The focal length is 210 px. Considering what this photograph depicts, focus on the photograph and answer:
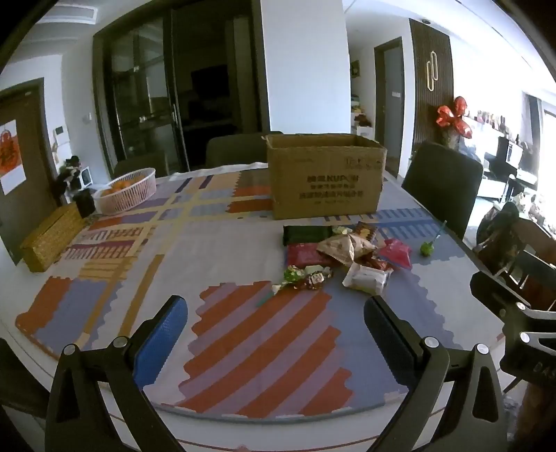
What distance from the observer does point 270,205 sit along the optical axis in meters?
0.497

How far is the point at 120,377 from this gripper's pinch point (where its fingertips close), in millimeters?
101

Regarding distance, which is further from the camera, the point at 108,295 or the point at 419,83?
the point at 419,83

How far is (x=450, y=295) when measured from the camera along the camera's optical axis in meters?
0.234

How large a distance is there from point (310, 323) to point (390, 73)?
12.840 feet

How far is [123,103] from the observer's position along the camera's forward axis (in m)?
1.290

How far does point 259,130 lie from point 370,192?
1.352 m

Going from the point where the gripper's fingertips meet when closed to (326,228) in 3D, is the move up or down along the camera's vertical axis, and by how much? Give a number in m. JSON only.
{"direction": "up", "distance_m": 0.047}

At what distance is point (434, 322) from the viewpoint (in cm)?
20.7

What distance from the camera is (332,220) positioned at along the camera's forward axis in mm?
424

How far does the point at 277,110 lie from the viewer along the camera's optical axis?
133.4cm

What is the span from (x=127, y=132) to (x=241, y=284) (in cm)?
204.1

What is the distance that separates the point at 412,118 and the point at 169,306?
9.651 feet

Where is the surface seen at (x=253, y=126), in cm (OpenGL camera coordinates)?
(-16.9, 87.0, -152.7)

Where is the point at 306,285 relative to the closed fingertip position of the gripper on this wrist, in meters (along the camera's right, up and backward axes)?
(0.043, -0.033, -0.155)

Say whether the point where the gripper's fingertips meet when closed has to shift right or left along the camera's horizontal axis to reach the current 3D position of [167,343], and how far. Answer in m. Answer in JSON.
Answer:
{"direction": "left", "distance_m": 0.047}

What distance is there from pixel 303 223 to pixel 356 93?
14.628ft

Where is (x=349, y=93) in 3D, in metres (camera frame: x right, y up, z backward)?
(0.546, 1.040, -1.239)

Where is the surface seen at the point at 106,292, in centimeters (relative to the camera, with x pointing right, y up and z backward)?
(-30.5, -10.1, -28.5)

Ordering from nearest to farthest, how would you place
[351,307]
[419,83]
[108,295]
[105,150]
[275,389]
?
[275,389] → [351,307] → [108,295] → [105,150] → [419,83]

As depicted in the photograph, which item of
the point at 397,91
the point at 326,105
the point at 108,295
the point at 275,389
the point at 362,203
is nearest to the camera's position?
the point at 275,389

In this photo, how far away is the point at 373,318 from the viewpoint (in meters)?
0.090

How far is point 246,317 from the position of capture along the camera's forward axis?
0.253m

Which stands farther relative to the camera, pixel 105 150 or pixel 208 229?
pixel 105 150

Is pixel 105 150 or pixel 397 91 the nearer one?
pixel 105 150

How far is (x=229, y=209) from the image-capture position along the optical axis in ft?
1.629

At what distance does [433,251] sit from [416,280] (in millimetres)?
98
